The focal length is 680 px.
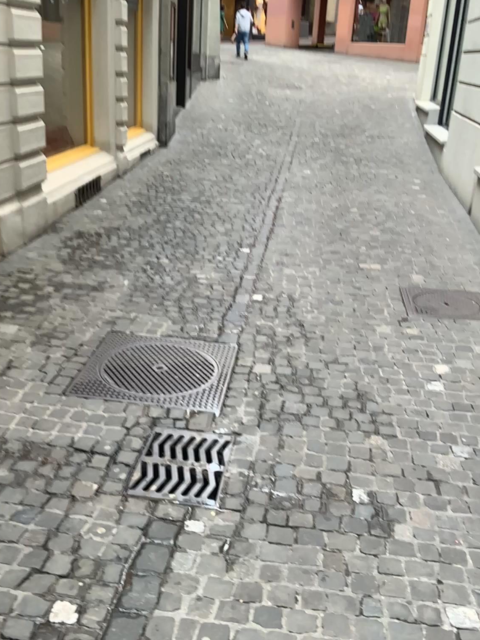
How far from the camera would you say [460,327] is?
4.52 meters

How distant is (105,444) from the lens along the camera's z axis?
10.1 feet

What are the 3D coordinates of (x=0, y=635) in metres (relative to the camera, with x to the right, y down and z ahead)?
(-0.71, 0.93, 2.03)

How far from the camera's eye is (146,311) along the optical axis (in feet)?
14.7

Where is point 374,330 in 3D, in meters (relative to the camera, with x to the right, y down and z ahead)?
(0.87, 0.07, 4.37)

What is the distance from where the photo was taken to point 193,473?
2.91m

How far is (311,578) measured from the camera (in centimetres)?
234

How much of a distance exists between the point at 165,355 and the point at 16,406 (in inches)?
36.6

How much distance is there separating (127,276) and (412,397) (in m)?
2.29

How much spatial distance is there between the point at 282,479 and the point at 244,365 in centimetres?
110

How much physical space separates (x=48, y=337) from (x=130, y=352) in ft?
1.76

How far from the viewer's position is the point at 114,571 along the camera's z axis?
7.60 feet

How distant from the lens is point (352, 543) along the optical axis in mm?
2522

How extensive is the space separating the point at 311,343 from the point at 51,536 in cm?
215

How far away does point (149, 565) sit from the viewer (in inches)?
93.1

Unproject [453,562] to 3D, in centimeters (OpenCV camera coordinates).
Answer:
(77, 87, 245)

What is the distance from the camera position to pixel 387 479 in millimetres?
2904
